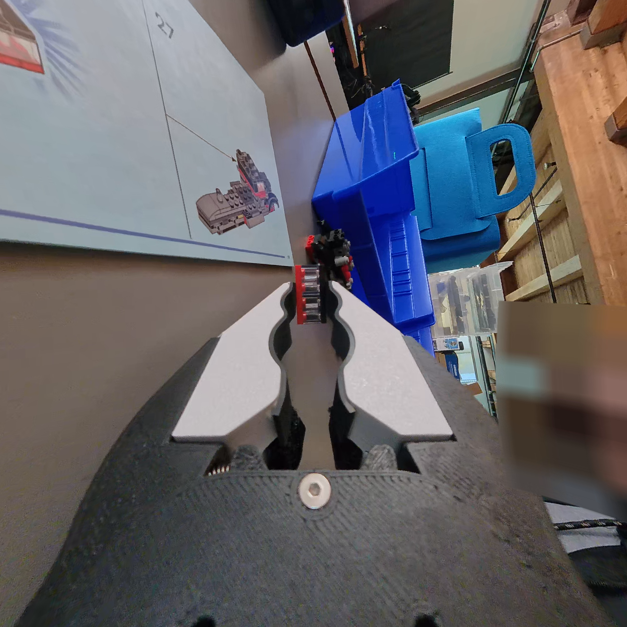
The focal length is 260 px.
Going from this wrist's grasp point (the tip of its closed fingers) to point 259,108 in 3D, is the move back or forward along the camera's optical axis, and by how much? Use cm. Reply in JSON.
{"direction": "forward", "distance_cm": 2.9}

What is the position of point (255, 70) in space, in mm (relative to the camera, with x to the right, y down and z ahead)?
(-41, -171, 185)

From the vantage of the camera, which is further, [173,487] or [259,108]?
[259,108]

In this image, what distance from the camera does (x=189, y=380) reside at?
7.8 centimetres

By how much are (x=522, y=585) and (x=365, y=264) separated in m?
0.270

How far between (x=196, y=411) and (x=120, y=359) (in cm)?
3.1

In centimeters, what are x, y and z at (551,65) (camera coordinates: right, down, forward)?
(298.5, -310.8, 330.1)

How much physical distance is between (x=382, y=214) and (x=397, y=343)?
506 mm

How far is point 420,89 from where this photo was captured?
4018 mm

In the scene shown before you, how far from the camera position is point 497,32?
3.381m

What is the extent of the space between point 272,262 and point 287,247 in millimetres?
29

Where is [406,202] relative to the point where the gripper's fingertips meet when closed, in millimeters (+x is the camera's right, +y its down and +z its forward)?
(180, -200, 361)

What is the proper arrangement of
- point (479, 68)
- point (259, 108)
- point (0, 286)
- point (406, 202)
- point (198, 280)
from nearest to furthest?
point (0, 286) < point (198, 280) < point (259, 108) < point (406, 202) < point (479, 68)

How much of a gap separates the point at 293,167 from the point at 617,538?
462 millimetres

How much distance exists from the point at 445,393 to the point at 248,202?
0.456 feet

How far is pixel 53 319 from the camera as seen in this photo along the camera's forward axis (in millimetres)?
66

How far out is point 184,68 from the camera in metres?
0.119

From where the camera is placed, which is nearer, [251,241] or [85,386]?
[85,386]

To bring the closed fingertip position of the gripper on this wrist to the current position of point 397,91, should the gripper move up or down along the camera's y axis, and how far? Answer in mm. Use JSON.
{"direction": "up", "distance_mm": 280}

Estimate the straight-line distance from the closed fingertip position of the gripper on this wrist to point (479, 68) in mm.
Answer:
5644

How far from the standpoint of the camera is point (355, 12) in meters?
2.920

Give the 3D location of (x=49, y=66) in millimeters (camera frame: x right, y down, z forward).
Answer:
(-71, -66, 71)

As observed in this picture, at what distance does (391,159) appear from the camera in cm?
22.8

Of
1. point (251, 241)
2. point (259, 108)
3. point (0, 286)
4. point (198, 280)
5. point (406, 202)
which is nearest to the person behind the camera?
point (0, 286)

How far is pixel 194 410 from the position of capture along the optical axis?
7.0cm

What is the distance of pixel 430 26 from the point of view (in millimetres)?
3180

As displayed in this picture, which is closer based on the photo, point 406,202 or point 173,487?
point 173,487
